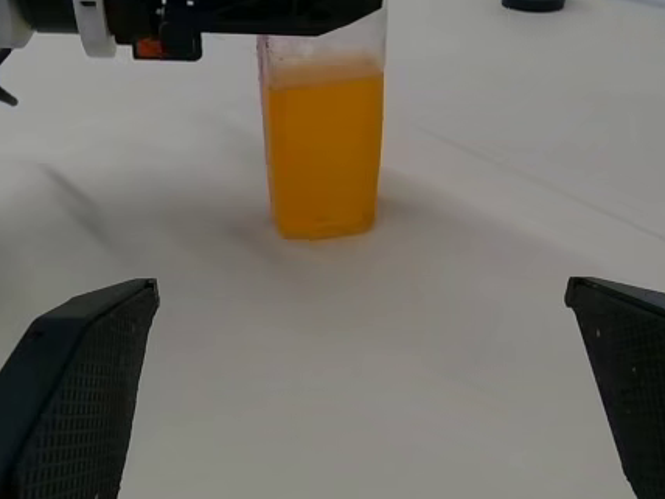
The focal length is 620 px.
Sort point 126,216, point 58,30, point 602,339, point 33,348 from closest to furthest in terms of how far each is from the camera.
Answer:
point 33,348 → point 602,339 → point 58,30 → point 126,216

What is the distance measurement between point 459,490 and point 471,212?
165 mm

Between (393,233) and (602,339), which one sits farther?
(393,233)

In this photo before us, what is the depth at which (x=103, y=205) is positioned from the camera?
335mm

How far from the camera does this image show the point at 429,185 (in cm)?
34.9

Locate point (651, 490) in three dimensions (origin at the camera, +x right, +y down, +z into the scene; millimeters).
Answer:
(42, 32, 83)

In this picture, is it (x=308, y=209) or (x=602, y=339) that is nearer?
(x=602, y=339)

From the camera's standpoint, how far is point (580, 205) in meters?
0.34

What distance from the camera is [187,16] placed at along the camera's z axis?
226 mm

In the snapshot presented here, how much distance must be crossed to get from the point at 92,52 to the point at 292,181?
0.338 feet

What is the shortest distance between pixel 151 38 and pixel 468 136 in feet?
0.74

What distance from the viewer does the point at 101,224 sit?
321mm

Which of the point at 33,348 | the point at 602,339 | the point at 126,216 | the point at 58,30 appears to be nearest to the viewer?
the point at 33,348

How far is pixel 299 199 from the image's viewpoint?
29.5cm

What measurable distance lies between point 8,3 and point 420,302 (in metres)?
0.20

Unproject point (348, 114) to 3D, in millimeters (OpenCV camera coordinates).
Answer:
(7, -59, 268)

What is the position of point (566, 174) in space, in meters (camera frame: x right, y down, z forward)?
(0.134, -0.043, 0.360)

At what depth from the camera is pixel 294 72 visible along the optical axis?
25.1 centimetres

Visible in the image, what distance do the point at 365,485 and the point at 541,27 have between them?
0.50 m

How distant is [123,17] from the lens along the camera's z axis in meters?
0.23

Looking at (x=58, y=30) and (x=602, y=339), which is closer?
(x=602, y=339)

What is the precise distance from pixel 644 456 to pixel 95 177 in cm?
33.7

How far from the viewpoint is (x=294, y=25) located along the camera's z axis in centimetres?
23.3
